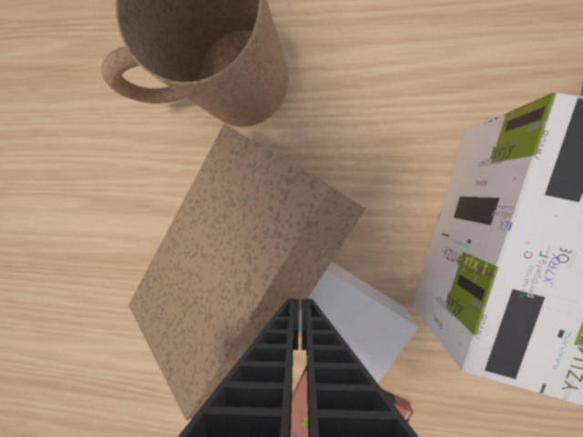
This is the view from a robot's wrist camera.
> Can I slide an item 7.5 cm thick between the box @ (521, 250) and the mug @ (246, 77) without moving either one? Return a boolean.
true
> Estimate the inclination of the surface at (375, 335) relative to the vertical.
90 deg
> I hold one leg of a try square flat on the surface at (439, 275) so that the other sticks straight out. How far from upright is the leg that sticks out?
90 deg
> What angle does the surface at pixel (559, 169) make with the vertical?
90 deg
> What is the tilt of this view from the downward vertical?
9 deg
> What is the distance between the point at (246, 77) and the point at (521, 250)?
15.3 cm
